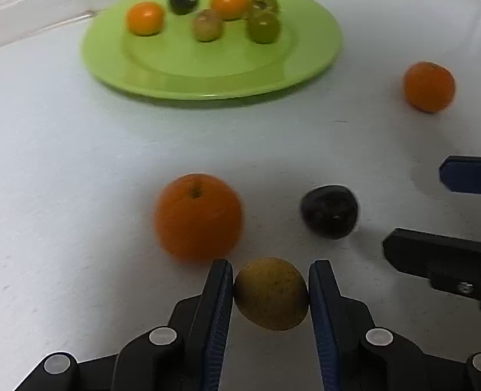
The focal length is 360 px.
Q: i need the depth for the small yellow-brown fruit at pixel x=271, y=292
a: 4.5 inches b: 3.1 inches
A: a: 4.5 inches
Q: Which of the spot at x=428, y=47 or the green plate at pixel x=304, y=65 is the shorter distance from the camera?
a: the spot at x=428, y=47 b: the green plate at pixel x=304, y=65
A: b: the green plate at pixel x=304, y=65
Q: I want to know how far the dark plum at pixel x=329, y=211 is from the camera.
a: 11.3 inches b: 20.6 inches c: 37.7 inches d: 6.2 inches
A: d: 6.2 inches
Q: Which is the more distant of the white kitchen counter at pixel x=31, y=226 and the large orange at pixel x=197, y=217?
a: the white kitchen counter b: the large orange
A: a: the white kitchen counter
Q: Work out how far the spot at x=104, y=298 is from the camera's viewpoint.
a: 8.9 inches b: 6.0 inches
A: b: 6.0 inches
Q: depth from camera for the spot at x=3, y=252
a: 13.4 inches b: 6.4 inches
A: b: 6.4 inches
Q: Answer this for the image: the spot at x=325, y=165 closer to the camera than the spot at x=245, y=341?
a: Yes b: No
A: b: No
